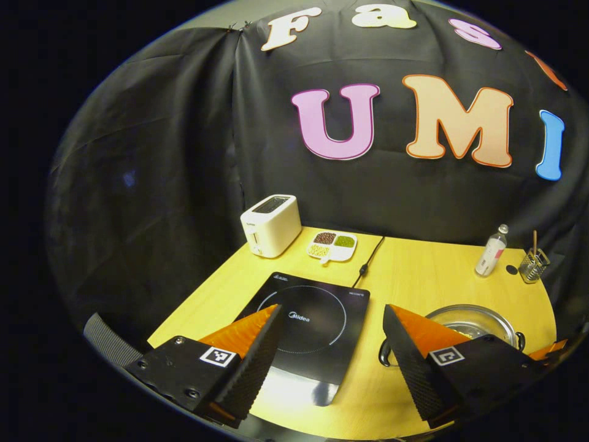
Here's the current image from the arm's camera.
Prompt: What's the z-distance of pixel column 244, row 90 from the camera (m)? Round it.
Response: about 0.61m

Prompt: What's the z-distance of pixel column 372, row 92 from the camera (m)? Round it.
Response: about 0.43m

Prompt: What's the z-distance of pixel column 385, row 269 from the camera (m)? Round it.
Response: about 0.55m

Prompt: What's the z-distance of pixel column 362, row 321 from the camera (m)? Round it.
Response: about 0.33m

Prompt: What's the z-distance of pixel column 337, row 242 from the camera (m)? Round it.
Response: about 0.66m

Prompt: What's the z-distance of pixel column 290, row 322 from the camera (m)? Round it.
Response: about 0.36m

